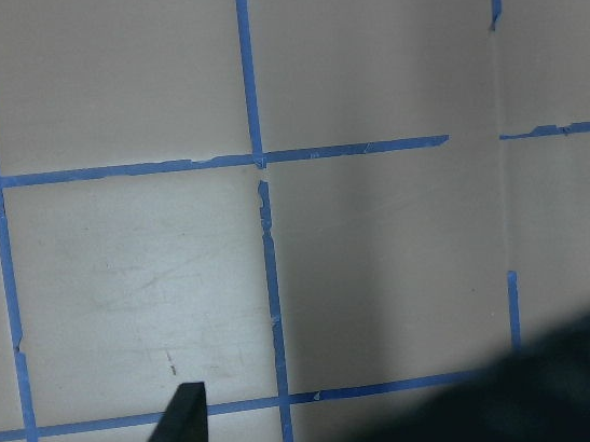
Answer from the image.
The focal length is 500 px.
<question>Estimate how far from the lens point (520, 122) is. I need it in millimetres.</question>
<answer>488 millimetres</answer>
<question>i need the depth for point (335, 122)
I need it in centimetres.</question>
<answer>47.9 centimetres</answer>
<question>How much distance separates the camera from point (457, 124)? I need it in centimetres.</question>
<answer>48.5 centimetres</answer>
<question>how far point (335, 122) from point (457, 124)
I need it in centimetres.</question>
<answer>12.1 centimetres</answer>
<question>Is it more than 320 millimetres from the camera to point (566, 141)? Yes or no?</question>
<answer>yes</answer>
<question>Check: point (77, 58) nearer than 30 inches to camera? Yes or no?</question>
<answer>yes</answer>
